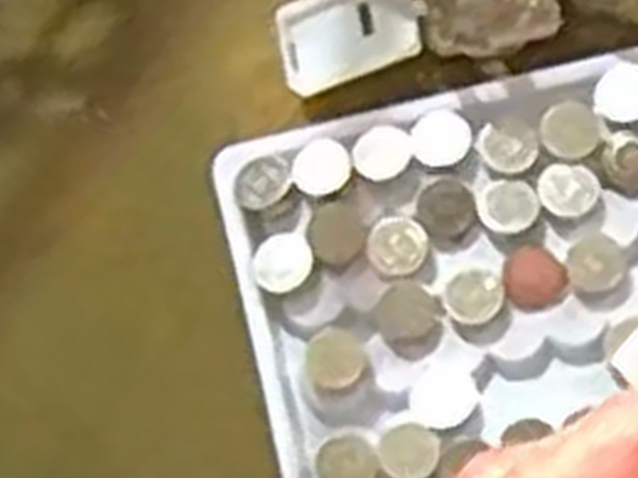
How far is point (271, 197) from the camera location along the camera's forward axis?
0.305 m

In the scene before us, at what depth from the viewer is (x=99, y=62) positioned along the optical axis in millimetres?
323

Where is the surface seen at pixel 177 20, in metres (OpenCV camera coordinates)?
(-0.028, -0.043, 0.324)

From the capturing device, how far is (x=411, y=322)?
0.977 feet

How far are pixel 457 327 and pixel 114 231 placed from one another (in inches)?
2.77

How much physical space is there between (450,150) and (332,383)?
49 mm

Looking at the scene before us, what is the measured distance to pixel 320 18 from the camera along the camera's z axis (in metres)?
0.315

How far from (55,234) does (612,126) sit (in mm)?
109

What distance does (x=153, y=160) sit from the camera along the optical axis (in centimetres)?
31.8

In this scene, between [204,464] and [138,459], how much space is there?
0.040 ft

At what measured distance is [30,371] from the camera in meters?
0.311

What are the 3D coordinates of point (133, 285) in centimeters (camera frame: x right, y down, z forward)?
(-3.5, 0.9, 31.4)

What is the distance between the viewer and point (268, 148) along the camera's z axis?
30.6cm

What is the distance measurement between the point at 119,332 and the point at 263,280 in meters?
0.031

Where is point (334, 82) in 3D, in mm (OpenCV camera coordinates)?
(3, -30, 310)

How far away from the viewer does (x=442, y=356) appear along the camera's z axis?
29.6 centimetres

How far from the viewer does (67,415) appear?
30.8 centimetres
